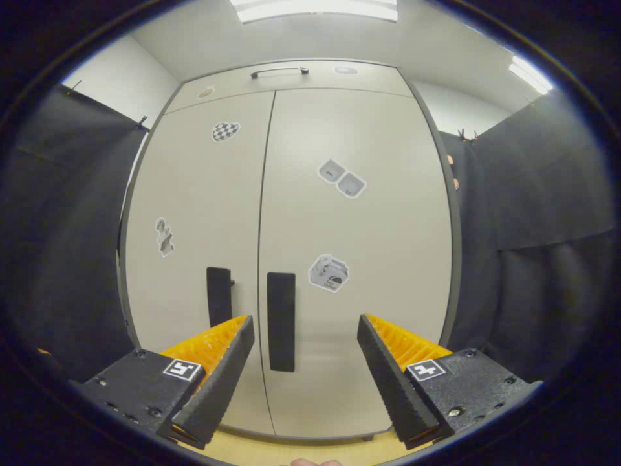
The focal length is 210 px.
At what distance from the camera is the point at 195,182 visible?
10.26 inches

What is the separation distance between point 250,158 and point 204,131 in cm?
11.9

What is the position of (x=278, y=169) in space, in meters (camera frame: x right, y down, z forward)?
(-0.042, -0.095, 0.259)

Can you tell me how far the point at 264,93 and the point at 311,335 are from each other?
44.0 centimetres

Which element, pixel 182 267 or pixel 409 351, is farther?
pixel 182 267

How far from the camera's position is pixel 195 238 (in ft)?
0.821

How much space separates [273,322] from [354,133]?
299mm

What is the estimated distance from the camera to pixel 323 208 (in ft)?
0.820

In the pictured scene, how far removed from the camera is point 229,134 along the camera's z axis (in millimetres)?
271

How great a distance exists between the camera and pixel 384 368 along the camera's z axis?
8.3 cm

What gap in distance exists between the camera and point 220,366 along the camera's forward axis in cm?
7.6

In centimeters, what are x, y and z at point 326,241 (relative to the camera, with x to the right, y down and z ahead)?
(1.9, 1.2, 24.5)

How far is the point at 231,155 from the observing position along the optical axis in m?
0.266

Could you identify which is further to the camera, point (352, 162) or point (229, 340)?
point (352, 162)

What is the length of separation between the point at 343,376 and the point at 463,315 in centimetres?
86.5

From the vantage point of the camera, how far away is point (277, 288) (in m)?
0.207

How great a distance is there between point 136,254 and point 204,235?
143 mm

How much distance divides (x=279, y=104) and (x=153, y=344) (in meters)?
0.514

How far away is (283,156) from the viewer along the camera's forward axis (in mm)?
262

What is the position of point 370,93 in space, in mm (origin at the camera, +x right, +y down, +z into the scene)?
(107, -278, 275)
